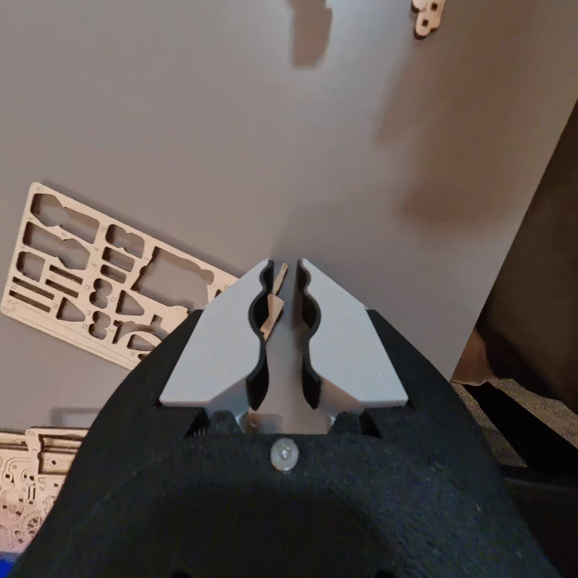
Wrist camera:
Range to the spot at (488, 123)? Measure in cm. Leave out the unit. 13.8
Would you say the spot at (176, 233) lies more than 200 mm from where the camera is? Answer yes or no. no
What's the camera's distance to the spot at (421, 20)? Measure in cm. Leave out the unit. 12.8
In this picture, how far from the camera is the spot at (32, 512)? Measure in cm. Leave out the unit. 17.8
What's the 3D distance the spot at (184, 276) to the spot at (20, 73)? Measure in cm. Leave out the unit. 14.3
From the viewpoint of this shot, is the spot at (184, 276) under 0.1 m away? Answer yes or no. no
